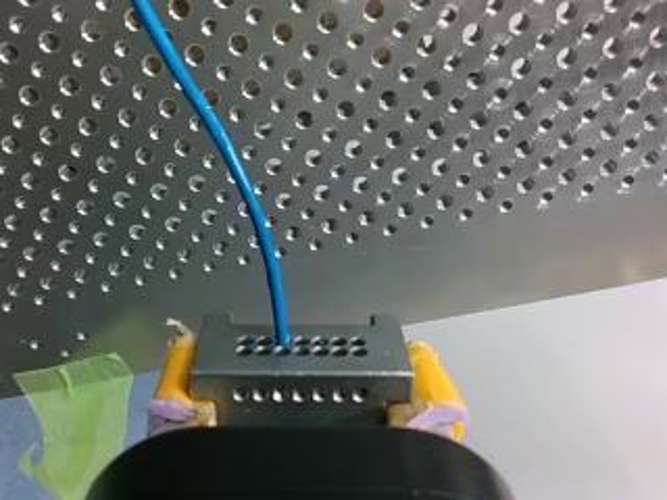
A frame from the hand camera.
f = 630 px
I need to know which is nearer the camera, the surface at x=576, y=42 or the surface at x=476, y=257.
The surface at x=576, y=42
Of the two, the surface at x=476, y=282 and the surface at x=357, y=463, which one is farther back?
The surface at x=476, y=282
How far does the surface at x=484, y=184 lie from the point of view of this shot in centimeters? No need to be exact.
About 32 centimeters
